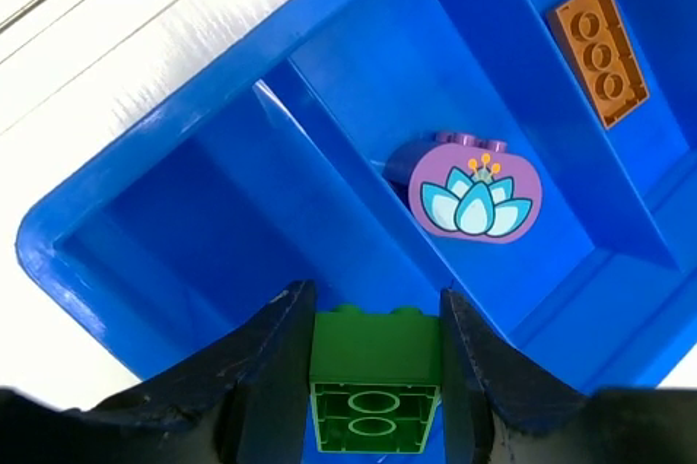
1. If each object's y is its pixel distance from the top edge of the image, which is nearer zero, the green block located at (375, 369) or the purple lego located at (473, 191)?
the purple lego
2. Suppose the purple lego located at (473, 191) and the green block located at (375, 369) were aligned directly in front of the lens, one behind the other. Which would be hidden, the green block located at (375, 369) or the purple lego located at (473, 191)?
the purple lego
3. If the green block located at (375, 369) and the purple lego located at (473, 191) were lined up directly in front of the lens without changing how far each is from it, which would be at least partly hidden, the purple lego located at (473, 191) or the green block located at (375, 369)?
the purple lego
4. Suppose the photo fades out column by column, beginning on the right. Is the purple lego located at (473, 191) gone before the middle of the picture?
yes
